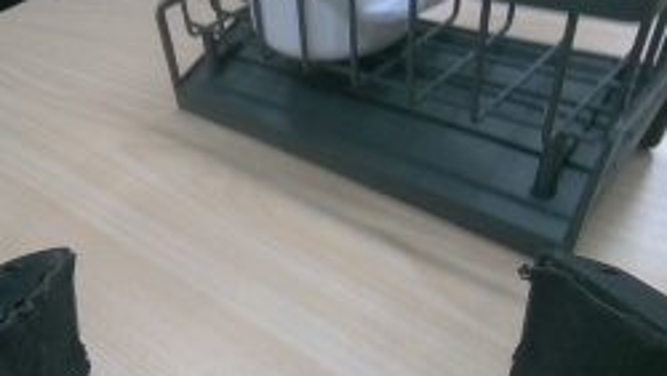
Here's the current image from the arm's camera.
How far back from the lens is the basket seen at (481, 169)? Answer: 10.0 inches
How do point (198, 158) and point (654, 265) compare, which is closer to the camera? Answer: Point (654, 265)
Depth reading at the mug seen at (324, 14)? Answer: 10.0 inches
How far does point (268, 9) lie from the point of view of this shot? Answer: 10.4 inches
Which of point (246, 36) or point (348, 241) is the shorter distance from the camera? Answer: Point (348, 241)
